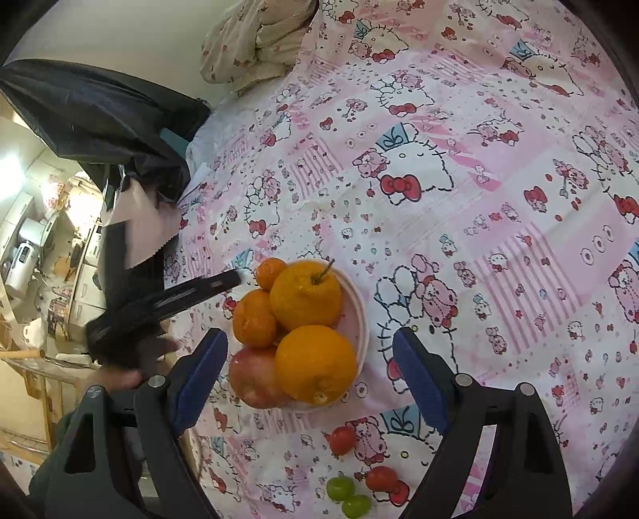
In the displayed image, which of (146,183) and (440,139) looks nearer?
(440,139)

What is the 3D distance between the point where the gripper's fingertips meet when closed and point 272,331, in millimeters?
139

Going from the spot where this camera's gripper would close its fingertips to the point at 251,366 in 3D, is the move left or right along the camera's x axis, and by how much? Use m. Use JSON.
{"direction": "left", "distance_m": 0.065}

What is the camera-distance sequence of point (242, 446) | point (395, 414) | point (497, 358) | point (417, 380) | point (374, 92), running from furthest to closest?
1. point (374, 92)
2. point (242, 446)
3. point (395, 414)
4. point (497, 358)
5. point (417, 380)

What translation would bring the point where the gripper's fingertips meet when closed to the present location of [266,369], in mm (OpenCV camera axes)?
(-47, 75, 114)

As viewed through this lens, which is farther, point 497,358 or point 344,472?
point 344,472

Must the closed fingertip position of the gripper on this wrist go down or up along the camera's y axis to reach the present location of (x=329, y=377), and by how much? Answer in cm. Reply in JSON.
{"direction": "down", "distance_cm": 6.2}

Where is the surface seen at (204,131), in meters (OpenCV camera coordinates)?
(-0.522, -0.662, 1.012)

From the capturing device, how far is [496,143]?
8.02 inches

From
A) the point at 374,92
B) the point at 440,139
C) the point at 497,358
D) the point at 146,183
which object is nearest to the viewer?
the point at 497,358

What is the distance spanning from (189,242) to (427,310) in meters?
0.545

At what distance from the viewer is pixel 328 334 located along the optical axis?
0.221m

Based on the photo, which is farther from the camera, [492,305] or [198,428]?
[198,428]

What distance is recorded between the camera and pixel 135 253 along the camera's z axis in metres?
0.483

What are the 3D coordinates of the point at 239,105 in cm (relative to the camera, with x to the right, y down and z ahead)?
(-29.1, -66.5, 83.5)

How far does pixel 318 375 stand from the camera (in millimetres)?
200

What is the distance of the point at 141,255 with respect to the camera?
19.16 inches

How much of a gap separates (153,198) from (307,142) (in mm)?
492

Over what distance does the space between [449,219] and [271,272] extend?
0.721 ft

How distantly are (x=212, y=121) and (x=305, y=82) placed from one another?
2.382ft

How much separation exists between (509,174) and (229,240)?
19.21 inches

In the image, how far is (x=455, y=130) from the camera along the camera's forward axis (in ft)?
0.795

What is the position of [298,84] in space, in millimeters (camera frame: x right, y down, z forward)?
(-30, -509, 556)

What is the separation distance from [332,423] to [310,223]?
281 mm

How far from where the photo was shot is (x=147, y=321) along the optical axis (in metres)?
0.159

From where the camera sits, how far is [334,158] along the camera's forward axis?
0.368 m

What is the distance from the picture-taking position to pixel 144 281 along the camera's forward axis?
1.651ft
